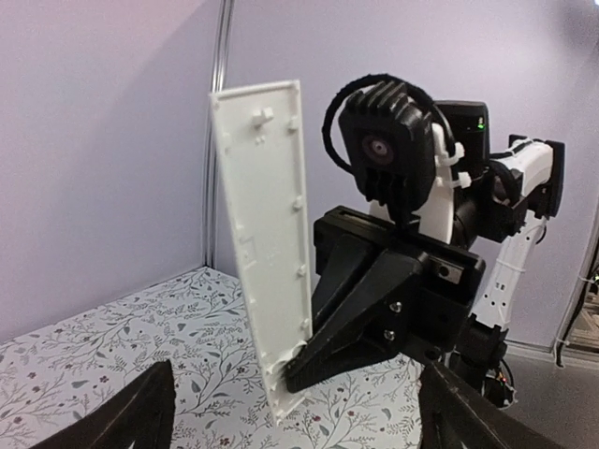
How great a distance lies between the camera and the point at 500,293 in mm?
423

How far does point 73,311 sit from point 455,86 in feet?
3.25

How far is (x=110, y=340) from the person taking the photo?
52.5 cm

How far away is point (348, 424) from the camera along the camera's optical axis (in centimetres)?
41.0

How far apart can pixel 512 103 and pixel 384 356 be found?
2.129 feet

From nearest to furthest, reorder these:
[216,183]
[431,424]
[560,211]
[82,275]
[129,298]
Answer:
[431,424], [560,211], [82,275], [129,298], [216,183]

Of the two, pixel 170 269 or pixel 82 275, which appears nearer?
pixel 82 275

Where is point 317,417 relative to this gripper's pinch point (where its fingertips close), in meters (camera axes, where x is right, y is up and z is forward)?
(0.032, -0.249, 0.329)

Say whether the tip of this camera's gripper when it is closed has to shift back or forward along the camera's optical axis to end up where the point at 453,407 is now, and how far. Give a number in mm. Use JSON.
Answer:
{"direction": "back", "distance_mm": 25}

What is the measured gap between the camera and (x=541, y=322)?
0.57 metres

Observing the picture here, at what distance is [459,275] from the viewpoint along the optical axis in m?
0.14

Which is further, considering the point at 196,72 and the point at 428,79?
the point at 196,72

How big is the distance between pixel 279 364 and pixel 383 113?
0.10m

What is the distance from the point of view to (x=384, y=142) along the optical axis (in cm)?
12.0

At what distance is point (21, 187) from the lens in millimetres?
454

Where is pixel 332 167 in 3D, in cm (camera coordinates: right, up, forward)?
(8.7, 12.6, 76.5)

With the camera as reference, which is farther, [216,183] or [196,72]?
[216,183]

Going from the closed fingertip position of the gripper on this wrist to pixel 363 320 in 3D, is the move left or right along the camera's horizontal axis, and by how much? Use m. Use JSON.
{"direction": "right", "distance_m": 0.029}

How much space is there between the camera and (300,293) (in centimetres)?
11.4

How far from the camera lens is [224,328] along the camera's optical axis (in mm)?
639

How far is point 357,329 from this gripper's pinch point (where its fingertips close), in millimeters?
48

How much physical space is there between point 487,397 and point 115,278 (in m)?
0.85

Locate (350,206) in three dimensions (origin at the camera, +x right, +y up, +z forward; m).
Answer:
(0.129, 0.033, 0.760)

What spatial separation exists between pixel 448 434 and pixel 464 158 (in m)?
0.17

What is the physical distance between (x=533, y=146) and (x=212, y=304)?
71.6 cm

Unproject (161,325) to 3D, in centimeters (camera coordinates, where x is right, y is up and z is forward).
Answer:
(-28.6, -22.4, 61.0)

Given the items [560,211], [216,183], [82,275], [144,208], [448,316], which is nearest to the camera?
[448,316]
